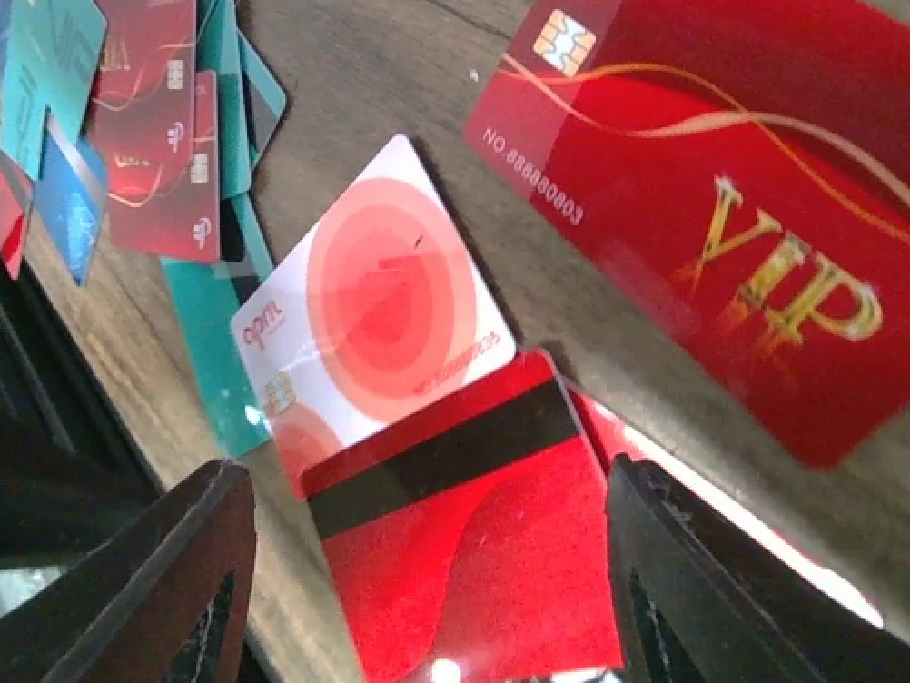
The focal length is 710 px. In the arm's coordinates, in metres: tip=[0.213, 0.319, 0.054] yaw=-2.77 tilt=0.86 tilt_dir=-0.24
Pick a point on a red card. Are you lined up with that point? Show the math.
Red card: at (761, 155)
Spot straight below the gripper: (583, 446)
Error right in the image ≈ 0.029 m
Error up in the image ≈ 0.048 m
Image right, in the arm's axes = (cos(yaw), sin(yaw)) = (cos(-2.77), sin(-2.77)) = (-0.932, -0.363)
Image up, in the arm's axes = (-sin(yaw), cos(yaw)) = (0.363, -0.932)
Move = error right × image right + error up × image up = 0.029 × (-0.932, -0.363) + 0.048 × (0.363, -0.932) = (-0.010, -0.055) m
Goal = tip + move = (0.213, 0.319) + (-0.010, -0.055) = (0.203, 0.264) m
Distance to move = √((-0.010)² + (-0.055)²) = 0.056 m
Lined up (within 0.02 m)? 0.056 ≥ 0.02, so no
